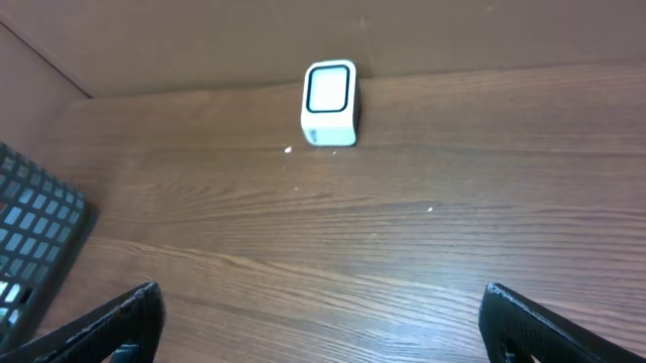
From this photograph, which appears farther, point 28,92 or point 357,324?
point 28,92

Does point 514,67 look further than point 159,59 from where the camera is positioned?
No

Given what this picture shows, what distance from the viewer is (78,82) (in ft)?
2.918

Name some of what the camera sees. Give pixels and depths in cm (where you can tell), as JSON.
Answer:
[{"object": "dark mesh basket", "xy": [30, 232]}, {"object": "scanner", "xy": [330, 101], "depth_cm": 53.3}]

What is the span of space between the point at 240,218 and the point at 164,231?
0.157 metres

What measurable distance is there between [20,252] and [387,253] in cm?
58.5

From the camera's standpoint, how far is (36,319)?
1.872ft

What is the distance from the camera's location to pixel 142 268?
569 mm

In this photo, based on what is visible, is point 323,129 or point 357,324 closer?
point 357,324

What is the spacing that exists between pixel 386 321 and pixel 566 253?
9.15 inches

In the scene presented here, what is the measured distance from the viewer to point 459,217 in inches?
17.66

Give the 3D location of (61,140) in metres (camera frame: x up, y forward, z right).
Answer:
(0.104, 0.858, -0.685)

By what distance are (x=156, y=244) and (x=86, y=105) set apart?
1.924 ft

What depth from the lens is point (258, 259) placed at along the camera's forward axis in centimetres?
51.0

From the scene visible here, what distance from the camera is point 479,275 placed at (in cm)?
40.6

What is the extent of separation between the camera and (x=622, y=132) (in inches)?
17.25

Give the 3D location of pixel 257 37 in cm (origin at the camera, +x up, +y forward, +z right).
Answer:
(27.0, 61.8, -11.8)

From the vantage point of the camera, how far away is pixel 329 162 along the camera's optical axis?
1.836 ft
